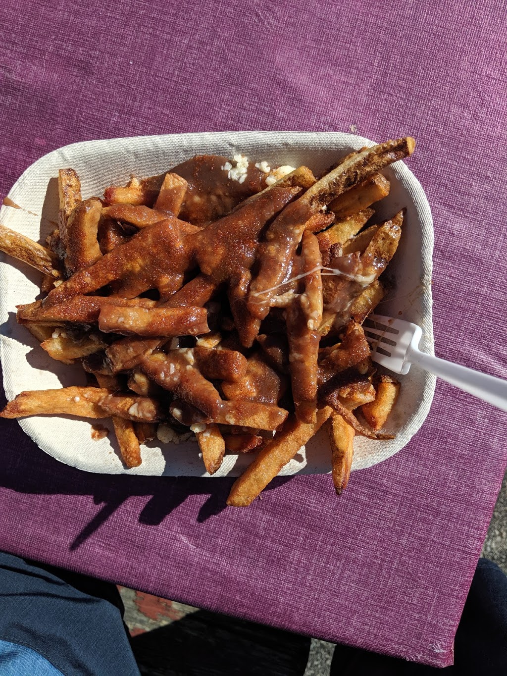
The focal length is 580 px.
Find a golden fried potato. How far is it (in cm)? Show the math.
Position in the image: (275, 457)
Opposite edges: (229, 505), (326, 406)
Apparent size = √((326 − 229)² + (505 − 406)²) = 139 px
Physical size ≈ 6.4 cm
Distance = focal length × physical size ÷ apparent size = 580 × 6.4 ÷ 139 = 26.7 cm
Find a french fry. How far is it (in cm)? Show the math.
Position in the image: (306, 331)
Opposite edges: (302, 420), (310, 233)
Apparent size = √((310 − 302)² + (420 − 233)²) = 187 px
Physical size ≈ 7.8 cm
Distance = focal length × physical size ÷ apparent size = 580 × 7.8 ÷ 187 = 24.2 cm
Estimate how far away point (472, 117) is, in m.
0.343
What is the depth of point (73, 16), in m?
0.348
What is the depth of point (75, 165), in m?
0.279
